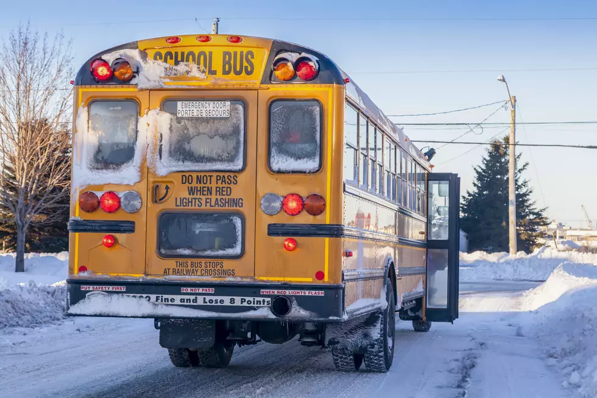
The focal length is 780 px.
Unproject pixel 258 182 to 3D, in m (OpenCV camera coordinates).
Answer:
(-0.34, -0.14, 6.70)

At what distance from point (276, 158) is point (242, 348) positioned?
14.5 feet

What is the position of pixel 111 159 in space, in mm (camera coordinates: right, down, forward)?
(-1639, -348, 6879)

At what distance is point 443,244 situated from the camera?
42.3 ft

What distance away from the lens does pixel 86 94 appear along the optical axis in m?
6.93

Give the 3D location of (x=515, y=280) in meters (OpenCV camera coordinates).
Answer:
(9.57, 3.57, 34.53)

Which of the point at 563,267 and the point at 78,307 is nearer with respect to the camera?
the point at 78,307

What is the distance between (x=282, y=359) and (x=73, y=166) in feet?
12.7

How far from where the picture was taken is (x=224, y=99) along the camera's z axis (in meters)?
6.80

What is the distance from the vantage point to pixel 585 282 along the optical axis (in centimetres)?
1953

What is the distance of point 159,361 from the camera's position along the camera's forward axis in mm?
9062

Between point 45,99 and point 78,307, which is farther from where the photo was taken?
point 45,99

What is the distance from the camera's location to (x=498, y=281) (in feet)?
107

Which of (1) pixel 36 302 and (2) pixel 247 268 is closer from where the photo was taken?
(2) pixel 247 268

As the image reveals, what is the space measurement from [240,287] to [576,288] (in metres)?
12.8

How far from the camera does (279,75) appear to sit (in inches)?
267

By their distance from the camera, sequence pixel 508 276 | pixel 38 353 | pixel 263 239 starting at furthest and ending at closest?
pixel 508 276 > pixel 38 353 > pixel 263 239

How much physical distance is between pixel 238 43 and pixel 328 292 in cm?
229

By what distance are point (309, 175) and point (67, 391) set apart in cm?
294

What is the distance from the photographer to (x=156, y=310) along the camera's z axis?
667 cm

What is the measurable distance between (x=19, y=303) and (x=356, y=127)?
7.55m

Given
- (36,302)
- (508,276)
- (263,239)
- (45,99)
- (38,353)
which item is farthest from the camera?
(508,276)

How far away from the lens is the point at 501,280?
34.4 metres
